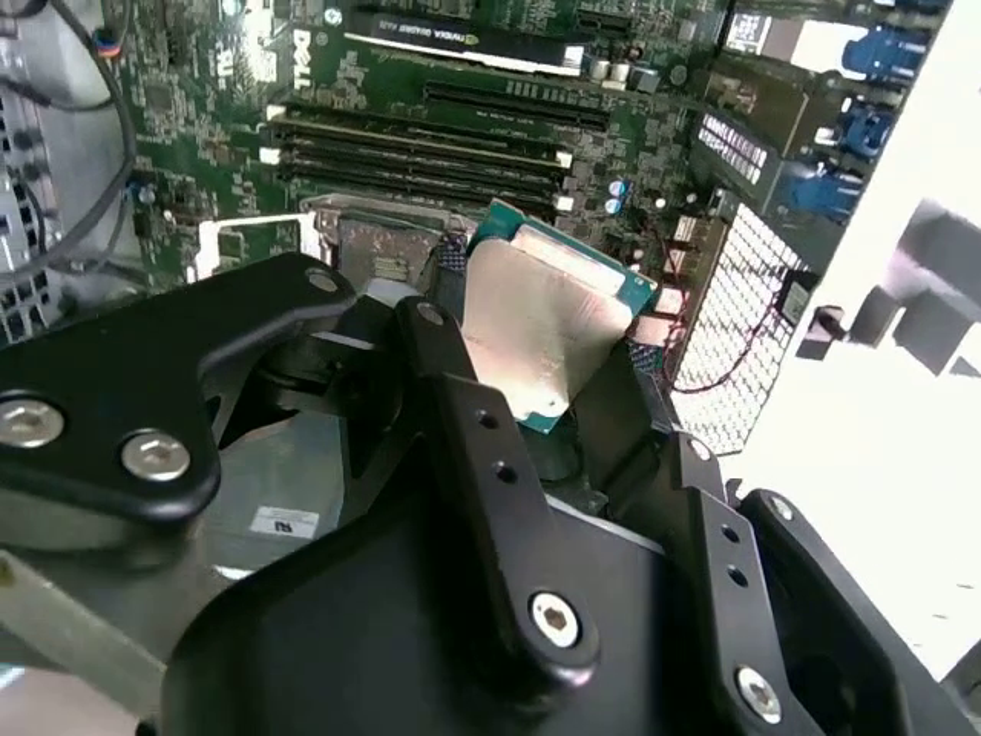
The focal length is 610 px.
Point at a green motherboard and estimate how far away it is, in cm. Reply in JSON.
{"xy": [206, 68], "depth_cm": 29.3}
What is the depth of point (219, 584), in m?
0.064
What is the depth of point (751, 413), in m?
0.232
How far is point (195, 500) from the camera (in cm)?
6.2
